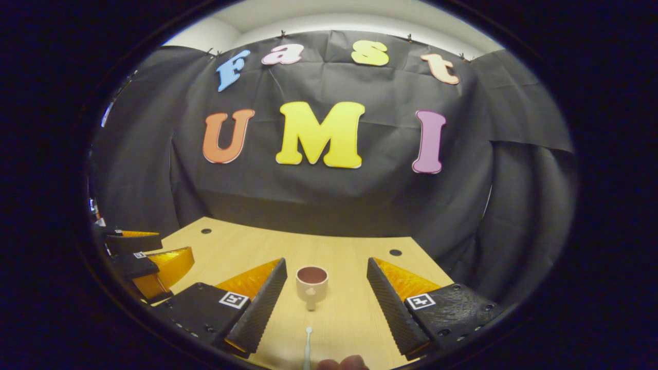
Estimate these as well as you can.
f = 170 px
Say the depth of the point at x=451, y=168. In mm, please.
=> 593 mm
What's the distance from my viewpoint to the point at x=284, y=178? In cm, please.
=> 65.7 cm
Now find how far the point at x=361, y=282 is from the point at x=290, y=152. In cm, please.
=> 60.0 cm
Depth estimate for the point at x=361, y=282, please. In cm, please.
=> 41.5 cm
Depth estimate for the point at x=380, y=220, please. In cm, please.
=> 68.8 cm
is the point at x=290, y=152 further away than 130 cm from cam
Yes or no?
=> no
